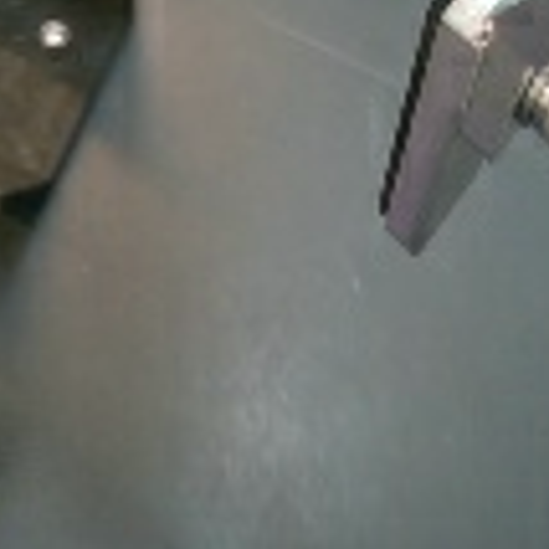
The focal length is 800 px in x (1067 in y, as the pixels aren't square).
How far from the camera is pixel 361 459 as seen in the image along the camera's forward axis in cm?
28.4

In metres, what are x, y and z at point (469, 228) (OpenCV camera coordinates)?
(0.075, -0.014, 0.322)

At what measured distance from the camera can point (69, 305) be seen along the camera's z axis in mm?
288

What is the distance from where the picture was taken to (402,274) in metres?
0.31

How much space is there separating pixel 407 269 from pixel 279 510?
0.09 meters

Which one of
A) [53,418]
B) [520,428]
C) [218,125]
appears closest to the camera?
[53,418]

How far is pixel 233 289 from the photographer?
29.9 cm

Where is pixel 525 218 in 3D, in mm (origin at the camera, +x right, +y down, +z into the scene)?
(98, -18, 327)

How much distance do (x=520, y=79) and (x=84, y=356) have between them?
20.2cm

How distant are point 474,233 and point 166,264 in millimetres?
120

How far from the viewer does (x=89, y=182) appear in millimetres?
307

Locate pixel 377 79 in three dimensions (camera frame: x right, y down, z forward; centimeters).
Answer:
(4.3, -6.3, 34.2)

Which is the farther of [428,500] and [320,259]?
[320,259]

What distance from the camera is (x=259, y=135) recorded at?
32.5 centimetres

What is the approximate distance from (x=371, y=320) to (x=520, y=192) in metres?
0.08

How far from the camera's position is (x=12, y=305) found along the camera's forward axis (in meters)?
0.28

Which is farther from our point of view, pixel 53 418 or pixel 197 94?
pixel 197 94

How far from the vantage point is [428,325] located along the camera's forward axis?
304 millimetres

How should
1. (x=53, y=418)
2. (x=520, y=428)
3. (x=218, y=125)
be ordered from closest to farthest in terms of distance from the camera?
1. (x=53, y=418)
2. (x=520, y=428)
3. (x=218, y=125)

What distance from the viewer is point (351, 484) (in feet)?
0.92

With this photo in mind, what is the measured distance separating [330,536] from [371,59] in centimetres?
15.3

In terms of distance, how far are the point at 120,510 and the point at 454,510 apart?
111 mm
